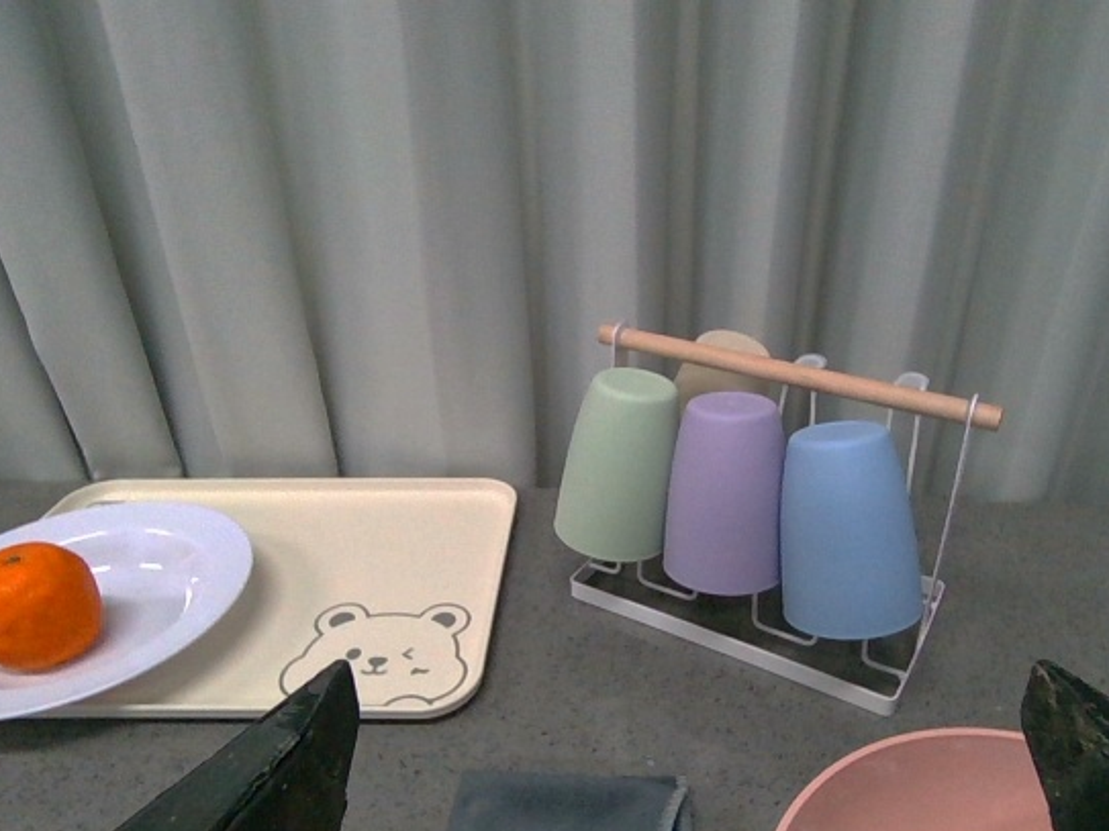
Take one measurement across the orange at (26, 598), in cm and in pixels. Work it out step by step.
Actual size ≈ 8.0 cm
Edges: (6, 547), (53, 667)
Size in the image = √((53 - 6)² + (667 - 547)²) = 129 px
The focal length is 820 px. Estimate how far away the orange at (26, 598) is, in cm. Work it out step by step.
Depth = focal length · actual size / size in the image = 820 · 8.0 / 129 = 50.9 cm
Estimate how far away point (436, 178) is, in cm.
58.1
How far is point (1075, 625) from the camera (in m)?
0.548
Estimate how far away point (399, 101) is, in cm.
54.9
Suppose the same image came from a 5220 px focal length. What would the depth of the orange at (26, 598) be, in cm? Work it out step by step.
Depth = focal length · actual size / size in the image = 5220 · 8.0 / 129 = 323.7 cm
